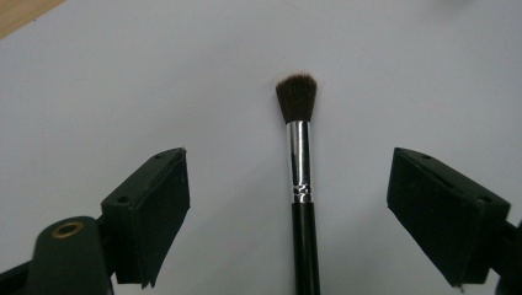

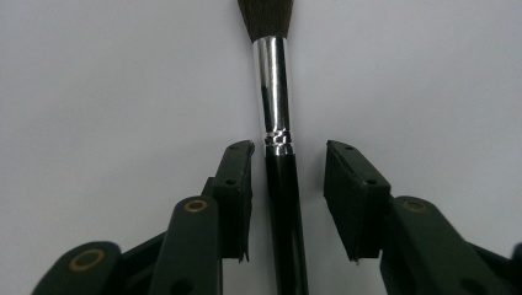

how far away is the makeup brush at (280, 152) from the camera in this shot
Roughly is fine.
10 centimetres.

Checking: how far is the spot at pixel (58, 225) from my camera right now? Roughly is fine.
11 centimetres.

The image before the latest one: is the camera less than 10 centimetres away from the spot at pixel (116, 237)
Yes.

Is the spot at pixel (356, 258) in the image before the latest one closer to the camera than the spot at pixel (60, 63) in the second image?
No.

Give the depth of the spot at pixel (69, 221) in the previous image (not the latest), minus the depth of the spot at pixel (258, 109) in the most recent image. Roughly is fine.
-5 centimetres.

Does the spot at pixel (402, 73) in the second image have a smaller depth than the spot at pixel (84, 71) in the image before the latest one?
Yes.

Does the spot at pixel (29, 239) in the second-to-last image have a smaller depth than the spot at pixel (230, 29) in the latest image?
No.

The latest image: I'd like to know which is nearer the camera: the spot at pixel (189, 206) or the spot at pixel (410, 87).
The spot at pixel (189, 206).

